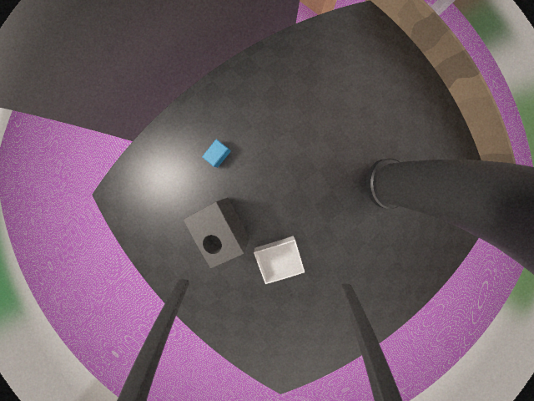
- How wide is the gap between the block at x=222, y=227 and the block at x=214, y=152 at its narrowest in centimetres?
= 5.2
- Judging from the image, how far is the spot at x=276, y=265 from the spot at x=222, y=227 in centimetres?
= 13.3
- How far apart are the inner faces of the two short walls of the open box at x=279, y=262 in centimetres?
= 6.5
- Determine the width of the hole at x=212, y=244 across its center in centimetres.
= 2.7
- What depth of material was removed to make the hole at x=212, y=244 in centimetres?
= 3.9
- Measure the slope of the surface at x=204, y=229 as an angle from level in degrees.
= 0
